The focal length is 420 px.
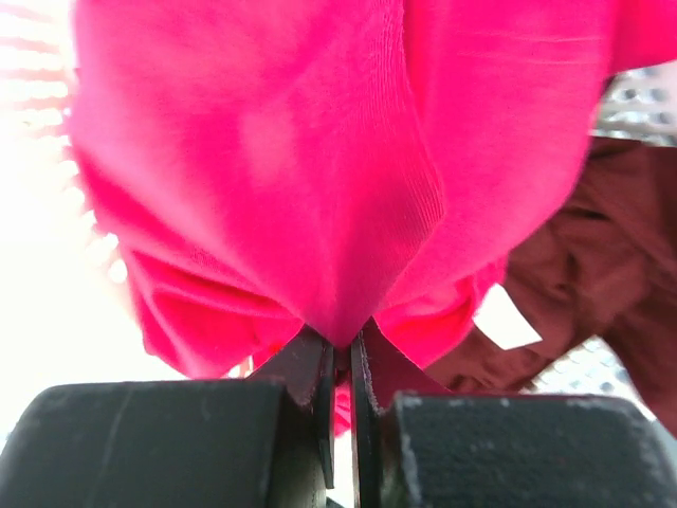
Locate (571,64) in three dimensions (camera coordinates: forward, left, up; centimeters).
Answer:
(14.4, -7.9, 6.9)

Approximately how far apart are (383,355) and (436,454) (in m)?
0.06

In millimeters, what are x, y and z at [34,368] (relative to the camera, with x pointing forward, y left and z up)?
(267, 203, -70)

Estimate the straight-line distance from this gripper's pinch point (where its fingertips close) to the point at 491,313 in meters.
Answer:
0.11

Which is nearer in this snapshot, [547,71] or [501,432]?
[501,432]

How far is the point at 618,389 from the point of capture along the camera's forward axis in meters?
0.24

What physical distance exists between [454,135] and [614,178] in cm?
9.0

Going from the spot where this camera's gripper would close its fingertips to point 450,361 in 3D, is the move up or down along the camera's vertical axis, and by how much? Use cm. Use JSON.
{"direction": "down", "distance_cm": 4.2}

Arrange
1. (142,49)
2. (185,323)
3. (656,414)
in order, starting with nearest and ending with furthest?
(142,49)
(185,323)
(656,414)

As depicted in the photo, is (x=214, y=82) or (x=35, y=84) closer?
(x=214, y=82)

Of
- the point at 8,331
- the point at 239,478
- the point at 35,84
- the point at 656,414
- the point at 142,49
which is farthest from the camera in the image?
the point at 8,331

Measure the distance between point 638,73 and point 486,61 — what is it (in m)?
0.08

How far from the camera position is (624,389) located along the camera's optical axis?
23.8 centimetres

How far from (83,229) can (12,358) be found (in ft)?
0.35

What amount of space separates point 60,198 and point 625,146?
0.28 m

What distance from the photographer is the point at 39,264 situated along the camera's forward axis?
0.783ft

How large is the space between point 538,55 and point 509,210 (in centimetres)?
5.4

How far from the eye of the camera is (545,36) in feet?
0.46

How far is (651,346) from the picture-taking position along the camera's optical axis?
222 millimetres

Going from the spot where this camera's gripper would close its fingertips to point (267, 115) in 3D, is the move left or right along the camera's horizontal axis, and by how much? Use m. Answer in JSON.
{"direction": "left", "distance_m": 0.025}

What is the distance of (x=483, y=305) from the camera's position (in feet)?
0.74

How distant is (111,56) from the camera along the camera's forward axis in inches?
5.12

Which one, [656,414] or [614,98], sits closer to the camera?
[614,98]

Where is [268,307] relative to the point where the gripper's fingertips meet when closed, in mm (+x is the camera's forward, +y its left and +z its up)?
(19, 30, -1)

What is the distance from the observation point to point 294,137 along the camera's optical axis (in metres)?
0.14

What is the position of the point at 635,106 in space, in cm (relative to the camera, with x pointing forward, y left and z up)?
(18.3, -12.9, 6.9)

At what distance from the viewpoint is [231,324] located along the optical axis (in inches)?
7.15
